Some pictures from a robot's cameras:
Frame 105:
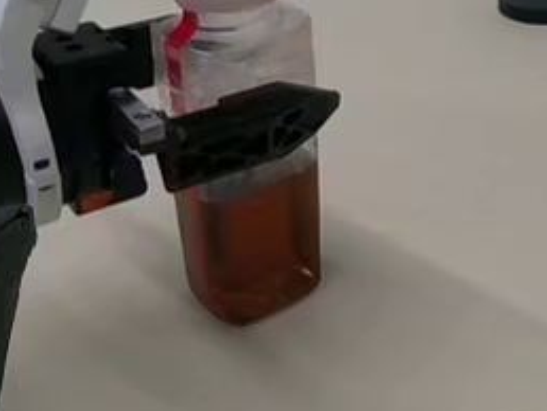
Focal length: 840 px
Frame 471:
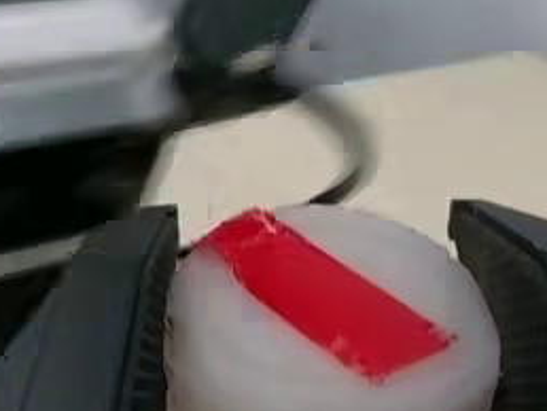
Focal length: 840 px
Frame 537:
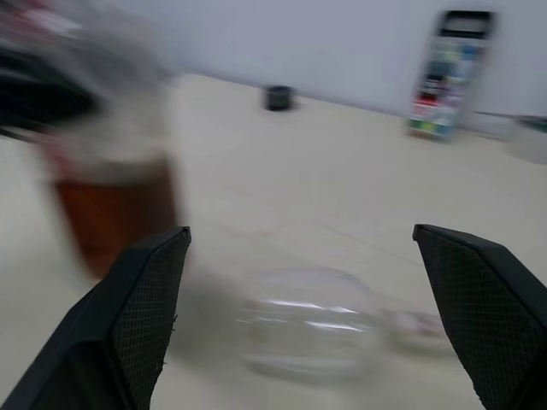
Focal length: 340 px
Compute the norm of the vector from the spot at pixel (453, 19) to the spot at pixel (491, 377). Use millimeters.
611mm
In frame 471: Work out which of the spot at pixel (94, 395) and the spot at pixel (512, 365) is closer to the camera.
The spot at pixel (94, 395)
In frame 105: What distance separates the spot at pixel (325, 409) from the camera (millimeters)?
322mm
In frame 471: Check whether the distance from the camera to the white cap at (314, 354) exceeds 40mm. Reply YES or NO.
YES
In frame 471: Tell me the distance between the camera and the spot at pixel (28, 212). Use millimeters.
146mm
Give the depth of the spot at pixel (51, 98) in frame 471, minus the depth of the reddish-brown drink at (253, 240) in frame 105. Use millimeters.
-209mm
